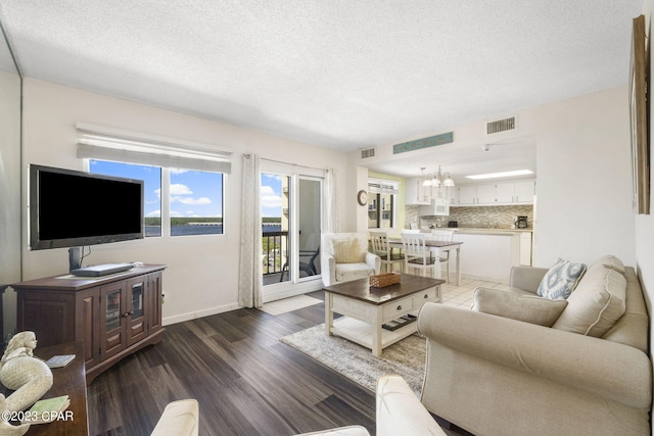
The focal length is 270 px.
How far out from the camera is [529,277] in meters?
2.78

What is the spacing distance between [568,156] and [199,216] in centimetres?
419

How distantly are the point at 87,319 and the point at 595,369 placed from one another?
2.93 metres

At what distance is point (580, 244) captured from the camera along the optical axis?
2.74 meters

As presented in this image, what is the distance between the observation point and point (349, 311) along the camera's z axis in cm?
262

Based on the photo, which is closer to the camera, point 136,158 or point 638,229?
point 638,229

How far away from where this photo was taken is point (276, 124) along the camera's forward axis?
11.8 feet

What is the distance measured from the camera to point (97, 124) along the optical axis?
8.75ft

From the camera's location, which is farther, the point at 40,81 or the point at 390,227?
the point at 390,227

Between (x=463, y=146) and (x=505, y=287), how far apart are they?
8.77ft

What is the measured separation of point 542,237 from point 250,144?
374cm

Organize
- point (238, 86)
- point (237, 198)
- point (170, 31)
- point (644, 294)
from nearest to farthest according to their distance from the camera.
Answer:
point (644, 294) < point (170, 31) < point (238, 86) < point (237, 198)

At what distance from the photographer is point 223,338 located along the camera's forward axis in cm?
275

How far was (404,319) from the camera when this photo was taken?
2.99 meters

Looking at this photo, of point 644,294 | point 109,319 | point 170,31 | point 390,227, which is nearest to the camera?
point 644,294

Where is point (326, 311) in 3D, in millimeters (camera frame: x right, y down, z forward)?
(-5, 966, 2785)

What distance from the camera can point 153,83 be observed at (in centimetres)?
251

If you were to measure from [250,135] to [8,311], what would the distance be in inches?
115

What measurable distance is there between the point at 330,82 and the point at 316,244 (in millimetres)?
2902

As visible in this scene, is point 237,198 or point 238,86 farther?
point 237,198

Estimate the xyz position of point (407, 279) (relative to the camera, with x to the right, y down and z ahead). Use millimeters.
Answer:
(944, 721, 3189)

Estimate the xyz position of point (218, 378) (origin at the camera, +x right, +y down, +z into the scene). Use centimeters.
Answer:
(-83, 123, 208)

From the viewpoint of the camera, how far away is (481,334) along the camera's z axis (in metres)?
1.34
